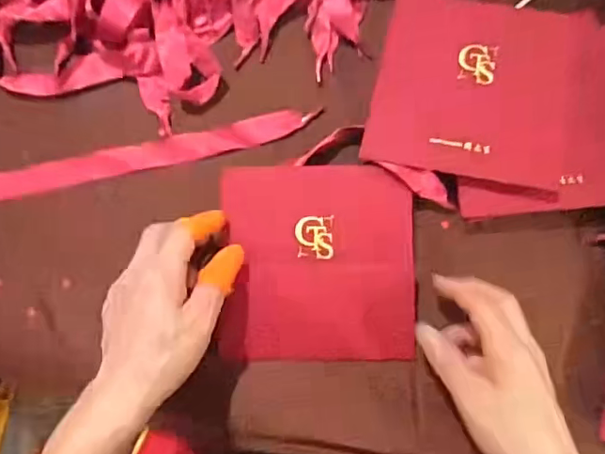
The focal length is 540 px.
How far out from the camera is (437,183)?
0.385 m

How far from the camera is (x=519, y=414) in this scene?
11.36 inches

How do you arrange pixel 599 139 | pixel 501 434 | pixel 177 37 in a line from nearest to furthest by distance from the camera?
pixel 501 434
pixel 599 139
pixel 177 37

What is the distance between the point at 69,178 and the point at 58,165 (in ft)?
0.043

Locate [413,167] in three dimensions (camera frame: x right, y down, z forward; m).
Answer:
(0.082, -0.042, 0.387)

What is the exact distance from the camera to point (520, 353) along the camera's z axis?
1.016 feet

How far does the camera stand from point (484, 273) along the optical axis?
38.9 cm

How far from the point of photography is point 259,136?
1.397ft

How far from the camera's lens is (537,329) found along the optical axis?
0.383 metres

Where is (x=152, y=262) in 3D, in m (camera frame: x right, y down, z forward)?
(-0.090, 0.023, 0.339)

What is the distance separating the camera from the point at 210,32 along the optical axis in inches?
17.30

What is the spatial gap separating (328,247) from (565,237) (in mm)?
170

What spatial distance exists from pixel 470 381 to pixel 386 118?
0.193 m

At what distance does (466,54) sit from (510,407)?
0.252 metres

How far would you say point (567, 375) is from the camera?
0.370 metres

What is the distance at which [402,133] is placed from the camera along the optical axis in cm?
38.9

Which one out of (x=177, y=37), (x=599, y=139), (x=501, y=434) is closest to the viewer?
(x=501, y=434)

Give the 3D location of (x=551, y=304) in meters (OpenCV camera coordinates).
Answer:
(0.185, 0.057, 0.380)

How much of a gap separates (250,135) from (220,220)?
0.075 metres

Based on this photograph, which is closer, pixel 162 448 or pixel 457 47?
pixel 457 47

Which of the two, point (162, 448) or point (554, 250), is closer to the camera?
point (554, 250)

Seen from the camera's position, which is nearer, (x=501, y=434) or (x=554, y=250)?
(x=501, y=434)

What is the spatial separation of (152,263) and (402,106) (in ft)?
0.672
